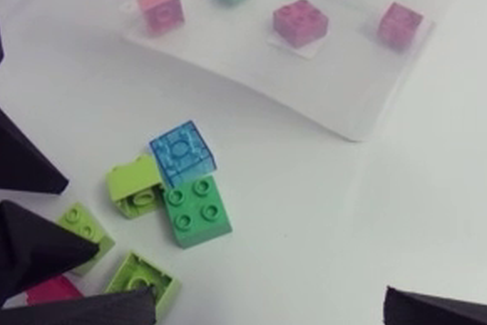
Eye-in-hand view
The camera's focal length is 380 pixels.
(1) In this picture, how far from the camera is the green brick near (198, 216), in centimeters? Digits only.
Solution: 21.2
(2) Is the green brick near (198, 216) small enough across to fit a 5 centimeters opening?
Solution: Yes.
